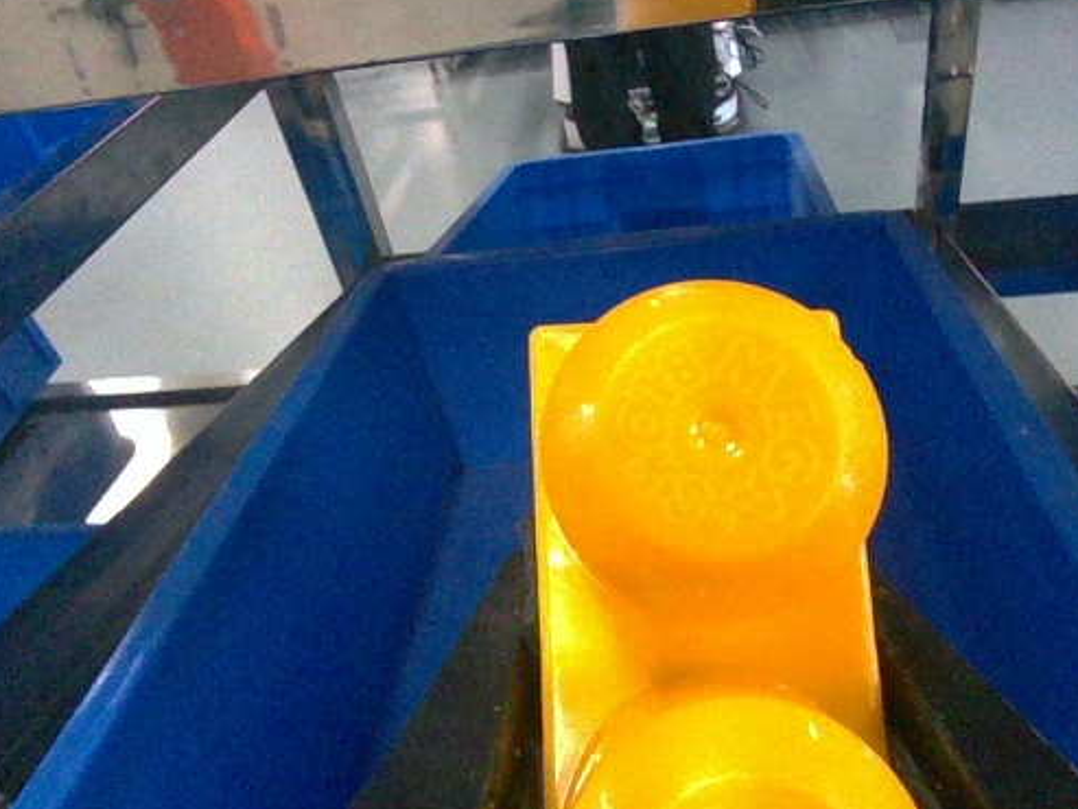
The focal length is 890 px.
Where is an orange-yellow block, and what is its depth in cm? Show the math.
Location: (709, 436)
Endpoints: (540, 596), (866, 586)
Apparent size = sqrt((866 - 540)^2 + (596 - 586)^2) = 326 px
Real size: about 2.7 cm
Depth = focal length * real size / apparent size = 890 * 2.7 / 326 = 7.4 cm
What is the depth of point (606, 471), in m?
0.067
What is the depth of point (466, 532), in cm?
62.5
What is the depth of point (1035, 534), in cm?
32.7
